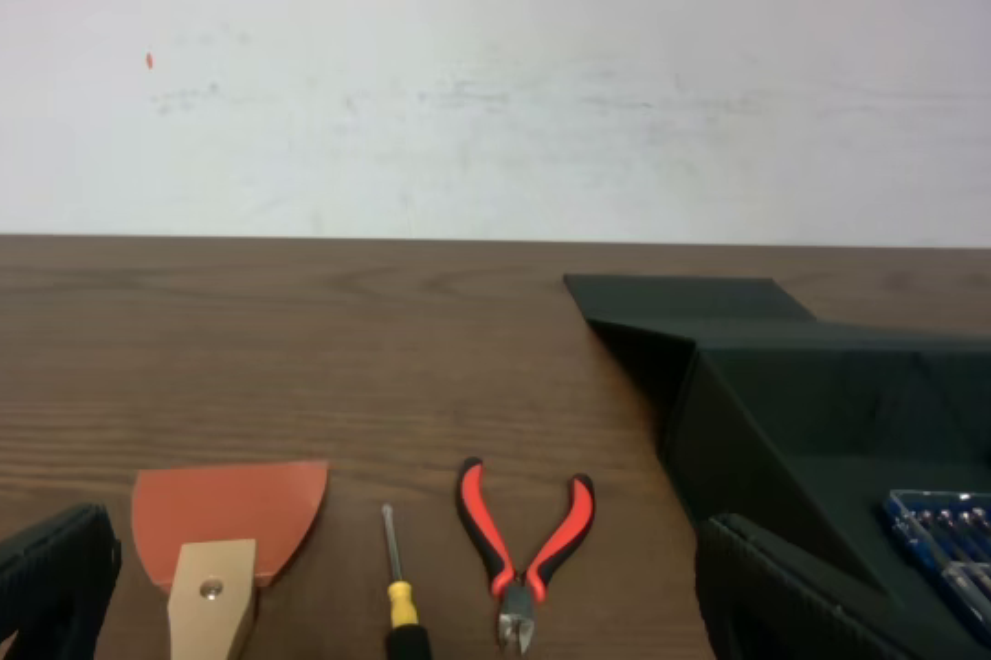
Operator: If someone wants the gripper to back off from the wooden handle, which way, left or right, should they move it in the camera's view?
Robot: right
Operator: Suppose the image were accidentally flipped left-to-right. On which side of centre would the wooden handle then be, right or left?
Robot: right
